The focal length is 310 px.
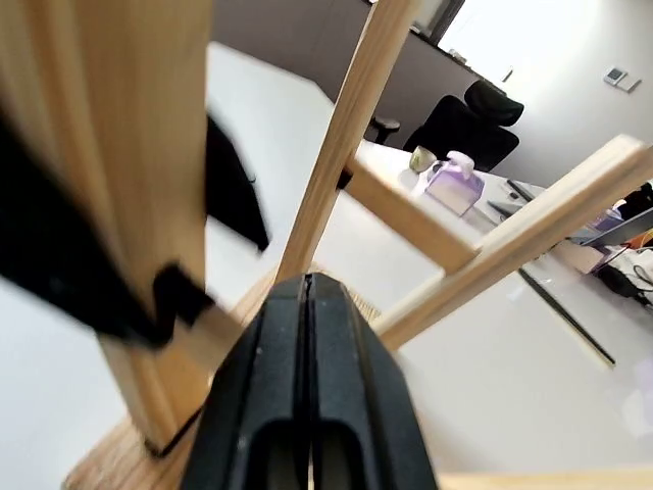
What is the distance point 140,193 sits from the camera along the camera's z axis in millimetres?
67

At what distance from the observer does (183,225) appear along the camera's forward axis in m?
0.086

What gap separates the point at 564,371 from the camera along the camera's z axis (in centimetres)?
41.8

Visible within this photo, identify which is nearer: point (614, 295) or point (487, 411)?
point (487, 411)

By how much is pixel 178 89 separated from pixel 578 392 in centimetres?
53.3

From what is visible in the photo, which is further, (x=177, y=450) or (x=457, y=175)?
(x=457, y=175)

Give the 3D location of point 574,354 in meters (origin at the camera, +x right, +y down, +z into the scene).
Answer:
(0.386, 0.138, 0.464)

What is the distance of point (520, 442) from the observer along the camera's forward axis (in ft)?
0.973

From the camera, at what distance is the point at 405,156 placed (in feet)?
2.604

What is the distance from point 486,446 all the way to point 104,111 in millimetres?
347

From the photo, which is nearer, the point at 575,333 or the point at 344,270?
the point at 344,270

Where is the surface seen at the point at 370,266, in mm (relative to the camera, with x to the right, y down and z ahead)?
(68, 6, 394)

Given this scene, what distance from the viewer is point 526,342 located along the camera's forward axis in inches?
16.86

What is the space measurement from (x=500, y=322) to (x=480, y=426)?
0.192 metres

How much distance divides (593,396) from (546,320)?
0.128m

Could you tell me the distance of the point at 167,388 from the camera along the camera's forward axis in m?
0.126

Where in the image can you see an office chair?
(480, 123)

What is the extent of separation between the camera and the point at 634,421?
40.5 centimetres
